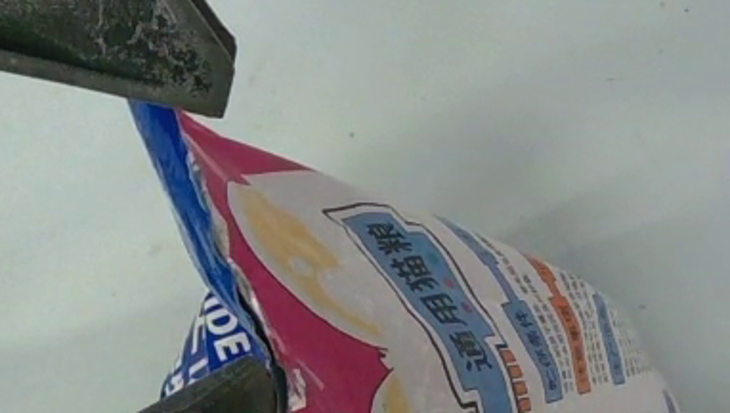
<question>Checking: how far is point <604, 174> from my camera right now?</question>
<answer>0.482m</answer>
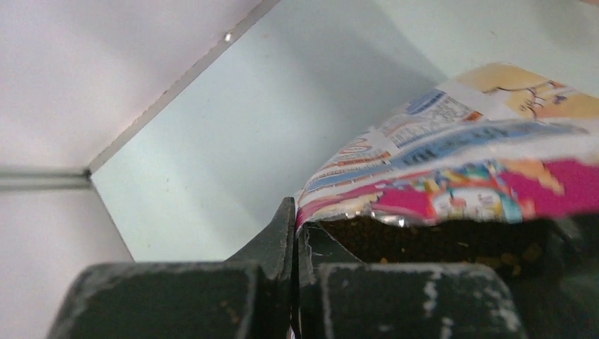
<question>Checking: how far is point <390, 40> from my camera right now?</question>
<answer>0.406m</answer>
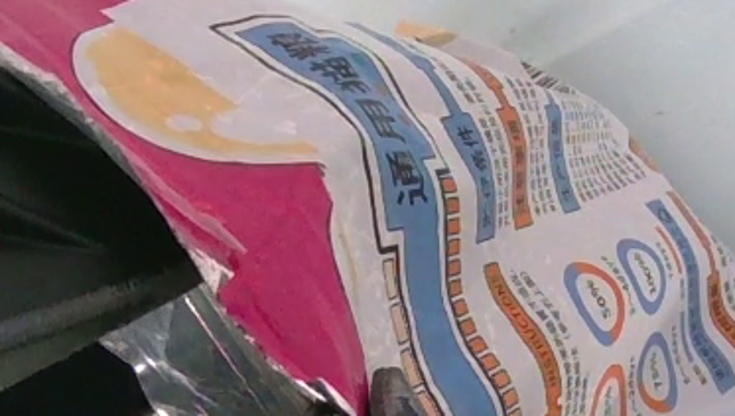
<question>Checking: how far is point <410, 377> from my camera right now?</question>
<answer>0.153m</answer>
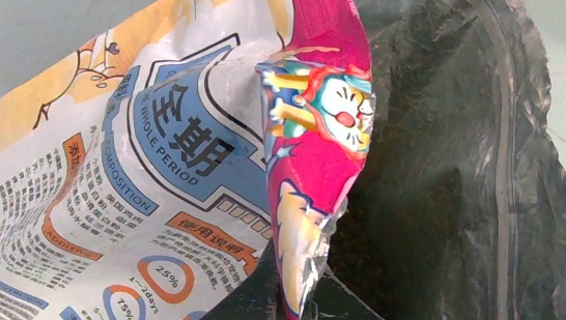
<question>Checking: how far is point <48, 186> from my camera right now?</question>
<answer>0.193m</answer>
